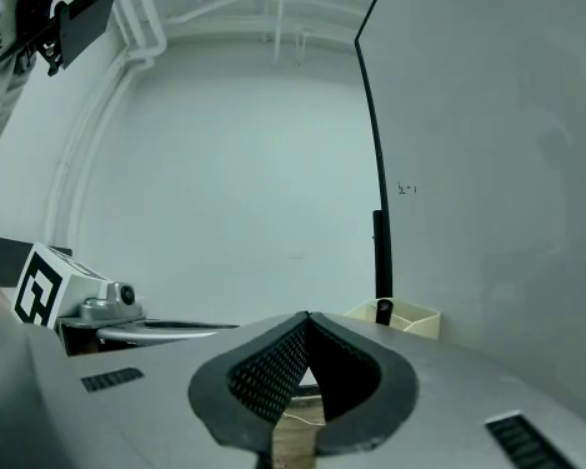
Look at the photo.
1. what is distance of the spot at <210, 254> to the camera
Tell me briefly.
About 1.43 metres from the camera.
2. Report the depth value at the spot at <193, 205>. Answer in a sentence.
The camera is 1.44 metres from the spot at <193, 205>.
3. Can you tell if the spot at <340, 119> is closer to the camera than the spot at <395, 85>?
No
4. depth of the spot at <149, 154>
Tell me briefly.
Roughly 1.44 metres from the viewpoint.
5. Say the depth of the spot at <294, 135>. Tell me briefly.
Roughly 1.58 metres from the viewpoint.
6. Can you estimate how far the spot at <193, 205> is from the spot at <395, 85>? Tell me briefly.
Roughly 1.55 metres in a straight line.
